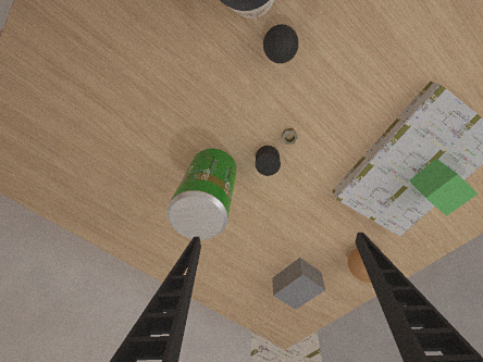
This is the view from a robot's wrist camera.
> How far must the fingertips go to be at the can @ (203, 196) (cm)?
15.5
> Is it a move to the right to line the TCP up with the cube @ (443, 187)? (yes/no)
Yes.
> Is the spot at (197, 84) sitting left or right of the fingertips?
left
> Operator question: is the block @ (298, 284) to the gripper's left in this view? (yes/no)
No.
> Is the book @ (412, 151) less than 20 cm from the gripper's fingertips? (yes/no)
No.
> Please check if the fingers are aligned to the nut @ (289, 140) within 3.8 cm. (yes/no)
No.
